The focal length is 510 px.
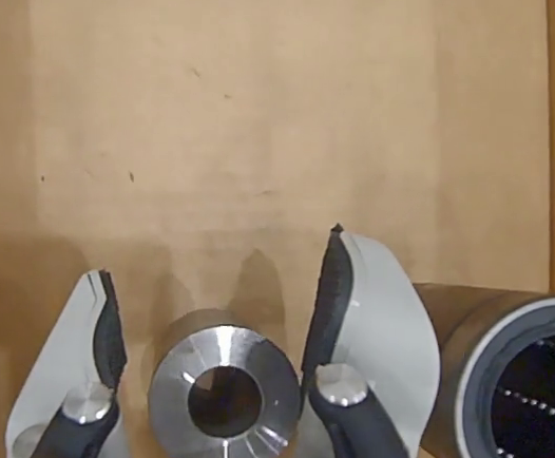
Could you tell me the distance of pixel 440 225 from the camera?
185 millimetres

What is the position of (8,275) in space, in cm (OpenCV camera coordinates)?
(-8.8, 1.5, 15.7)

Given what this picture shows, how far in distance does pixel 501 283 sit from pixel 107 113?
0.496 feet

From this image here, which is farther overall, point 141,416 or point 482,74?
point 482,74

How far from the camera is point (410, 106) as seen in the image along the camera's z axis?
184mm

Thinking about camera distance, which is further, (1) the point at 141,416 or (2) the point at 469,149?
(2) the point at 469,149

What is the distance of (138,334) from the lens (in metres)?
0.17

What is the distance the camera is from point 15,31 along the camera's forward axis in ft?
0.53

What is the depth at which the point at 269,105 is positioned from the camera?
0.17 meters

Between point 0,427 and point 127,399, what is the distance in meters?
0.04

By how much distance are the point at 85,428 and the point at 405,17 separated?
6.61 inches

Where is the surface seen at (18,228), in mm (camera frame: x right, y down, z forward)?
(-85, -1, 158)

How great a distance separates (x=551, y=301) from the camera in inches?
4.53

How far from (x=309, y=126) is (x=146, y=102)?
0.182 feet

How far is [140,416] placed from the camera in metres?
0.16

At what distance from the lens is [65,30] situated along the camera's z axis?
163mm

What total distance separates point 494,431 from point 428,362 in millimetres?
33

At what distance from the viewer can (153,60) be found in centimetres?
16.8

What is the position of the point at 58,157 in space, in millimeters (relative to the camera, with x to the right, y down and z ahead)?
(-72, -24, 162)

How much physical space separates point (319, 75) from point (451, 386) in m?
0.11
